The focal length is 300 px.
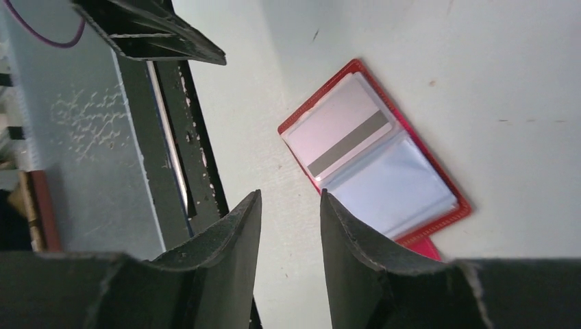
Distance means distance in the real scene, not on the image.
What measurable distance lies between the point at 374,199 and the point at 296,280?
0.428 feet

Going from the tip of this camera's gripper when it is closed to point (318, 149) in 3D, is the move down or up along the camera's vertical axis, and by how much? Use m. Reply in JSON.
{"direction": "up", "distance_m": 0.031}

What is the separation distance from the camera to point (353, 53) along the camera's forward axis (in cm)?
26.2

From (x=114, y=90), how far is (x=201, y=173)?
0.705 feet

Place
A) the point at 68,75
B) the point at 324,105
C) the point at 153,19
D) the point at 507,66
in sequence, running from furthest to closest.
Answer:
the point at 68,75, the point at 324,105, the point at 507,66, the point at 153,19

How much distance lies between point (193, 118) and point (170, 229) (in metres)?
0.157

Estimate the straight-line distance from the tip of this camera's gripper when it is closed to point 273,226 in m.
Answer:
0.182

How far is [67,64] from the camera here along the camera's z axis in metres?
0.518

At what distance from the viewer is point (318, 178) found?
11.10 inches

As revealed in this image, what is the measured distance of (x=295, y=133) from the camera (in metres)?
0.292

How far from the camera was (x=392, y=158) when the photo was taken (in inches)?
9.62

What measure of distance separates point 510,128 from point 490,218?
0.067 metres

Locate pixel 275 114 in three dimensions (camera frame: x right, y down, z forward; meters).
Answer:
(-0.018, -0.053, 0.310)

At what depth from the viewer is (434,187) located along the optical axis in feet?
0.759

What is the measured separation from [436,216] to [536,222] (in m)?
0.065

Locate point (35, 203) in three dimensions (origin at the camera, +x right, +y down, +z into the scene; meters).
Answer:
(-0.498, 0.075, 0.565)

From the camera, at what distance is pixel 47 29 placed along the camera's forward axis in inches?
21.50

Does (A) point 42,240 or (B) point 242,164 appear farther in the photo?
(A) point 42,240

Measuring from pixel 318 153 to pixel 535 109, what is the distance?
0.166 metres

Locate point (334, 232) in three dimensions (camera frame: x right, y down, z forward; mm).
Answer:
(14, 23, 100)

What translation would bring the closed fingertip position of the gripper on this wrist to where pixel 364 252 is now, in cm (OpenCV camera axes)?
(2.0, 0.6, -7.4)

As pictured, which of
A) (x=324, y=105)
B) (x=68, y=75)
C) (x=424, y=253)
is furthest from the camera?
(x=68, y=75)

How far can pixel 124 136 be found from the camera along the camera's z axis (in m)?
0.443

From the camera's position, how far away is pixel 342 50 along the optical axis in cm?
26.7

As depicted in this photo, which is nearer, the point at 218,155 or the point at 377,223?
the point at 377,223

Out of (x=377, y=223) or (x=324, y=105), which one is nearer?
(x=377, y=223)

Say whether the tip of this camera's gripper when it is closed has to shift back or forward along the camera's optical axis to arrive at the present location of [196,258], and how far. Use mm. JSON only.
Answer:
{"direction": "back", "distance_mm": 79}
